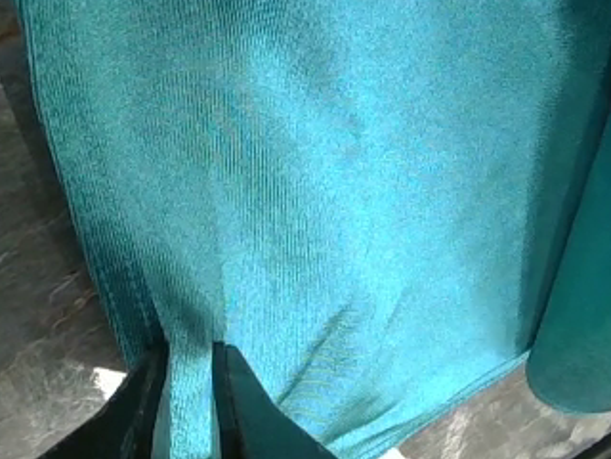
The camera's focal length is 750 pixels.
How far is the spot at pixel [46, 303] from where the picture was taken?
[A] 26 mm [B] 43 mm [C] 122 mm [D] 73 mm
C
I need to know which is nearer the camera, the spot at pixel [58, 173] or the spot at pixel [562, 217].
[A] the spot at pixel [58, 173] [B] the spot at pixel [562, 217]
A
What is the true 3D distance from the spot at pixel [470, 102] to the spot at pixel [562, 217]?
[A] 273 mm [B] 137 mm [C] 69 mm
C
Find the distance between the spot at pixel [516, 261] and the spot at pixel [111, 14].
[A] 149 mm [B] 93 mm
A
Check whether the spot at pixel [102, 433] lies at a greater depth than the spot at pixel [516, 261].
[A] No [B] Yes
A
